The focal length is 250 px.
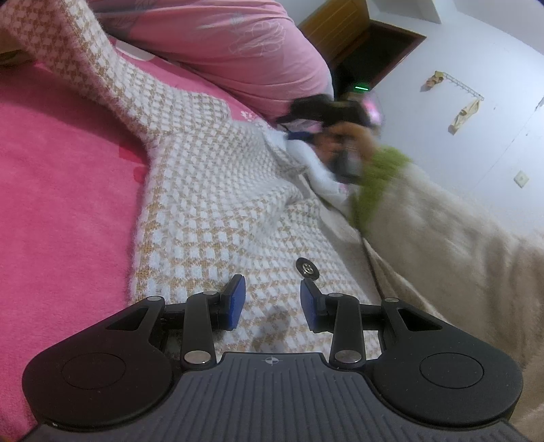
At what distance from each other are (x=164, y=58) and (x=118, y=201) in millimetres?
501

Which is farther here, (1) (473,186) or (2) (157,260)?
(1) (473,186)

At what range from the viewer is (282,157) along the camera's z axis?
1.569 feet

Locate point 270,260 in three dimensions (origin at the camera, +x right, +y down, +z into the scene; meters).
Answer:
(-0.003, 0.032, 0.214)

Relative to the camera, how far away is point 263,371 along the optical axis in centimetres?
6.0

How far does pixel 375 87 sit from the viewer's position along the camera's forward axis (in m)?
1.895

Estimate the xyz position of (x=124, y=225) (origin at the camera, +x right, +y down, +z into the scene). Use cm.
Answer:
(-9.2, 0.2, 13.7)

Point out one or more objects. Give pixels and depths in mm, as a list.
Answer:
- fuzzy white-and-tan houndstooth cardigan [210,190]: 226 mm
- dark button [306,267]: 250 mm
- dark doorway [377,54]: 1966 mm
- pink bed sheet [58,190]: 109 mm
- beige blanket [226,192]: 249 mm

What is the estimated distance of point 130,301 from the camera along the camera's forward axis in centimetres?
10.7

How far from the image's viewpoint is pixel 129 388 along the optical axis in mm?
46

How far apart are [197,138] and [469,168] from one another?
67.63 inches

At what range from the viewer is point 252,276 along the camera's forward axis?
0.181 m

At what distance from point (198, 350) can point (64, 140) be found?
177 millimetres

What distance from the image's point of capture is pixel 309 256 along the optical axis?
0.898 ft

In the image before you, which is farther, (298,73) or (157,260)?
(298,73)

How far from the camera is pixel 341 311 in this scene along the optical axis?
94mm

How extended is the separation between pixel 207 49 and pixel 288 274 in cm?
52.0

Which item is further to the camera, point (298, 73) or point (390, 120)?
point (390, 120)
